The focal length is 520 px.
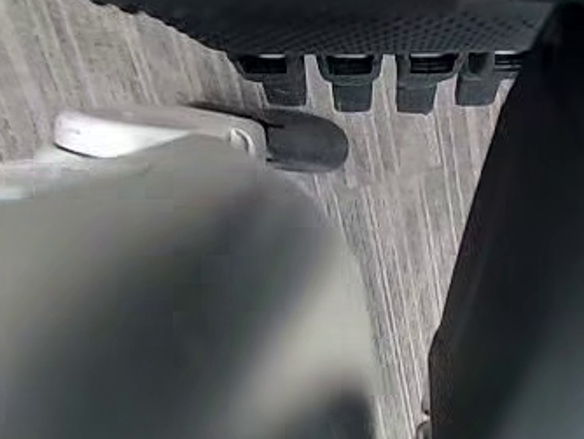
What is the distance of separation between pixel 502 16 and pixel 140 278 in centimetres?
10.7

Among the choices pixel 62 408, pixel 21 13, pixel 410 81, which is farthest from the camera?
pixel 21 13

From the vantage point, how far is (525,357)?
0.054 meters

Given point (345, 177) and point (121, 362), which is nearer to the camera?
point (121, 362)

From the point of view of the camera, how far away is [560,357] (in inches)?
2.03

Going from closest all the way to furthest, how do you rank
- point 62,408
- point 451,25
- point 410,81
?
1. point 451,25
2. point 62,408
3. point 410,81

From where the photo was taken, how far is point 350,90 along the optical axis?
0.158 meters

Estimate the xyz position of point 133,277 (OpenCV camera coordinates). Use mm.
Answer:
(-38, 14, 137)

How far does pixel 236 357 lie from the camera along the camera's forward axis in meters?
0.141

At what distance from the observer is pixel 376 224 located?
689mm

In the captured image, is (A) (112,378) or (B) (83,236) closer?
(A) (112,378)

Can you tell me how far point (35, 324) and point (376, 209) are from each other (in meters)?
0.597

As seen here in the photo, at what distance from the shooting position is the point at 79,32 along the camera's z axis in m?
0.590

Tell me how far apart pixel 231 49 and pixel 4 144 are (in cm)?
60.0

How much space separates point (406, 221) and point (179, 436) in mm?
616

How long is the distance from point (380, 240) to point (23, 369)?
0.623 m

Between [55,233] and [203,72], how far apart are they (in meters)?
0.512

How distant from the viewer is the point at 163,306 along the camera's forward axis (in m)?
0.136

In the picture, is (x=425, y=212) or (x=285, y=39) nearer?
(x=285, y=39)

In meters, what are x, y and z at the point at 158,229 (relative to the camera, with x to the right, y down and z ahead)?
(-0.042, 0.003, 0.174)

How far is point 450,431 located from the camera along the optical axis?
6.6 centimetres

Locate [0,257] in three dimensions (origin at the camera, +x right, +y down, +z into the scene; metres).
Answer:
(-0.060, 0.008, 0.121)

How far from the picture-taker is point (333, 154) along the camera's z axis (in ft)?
2.025
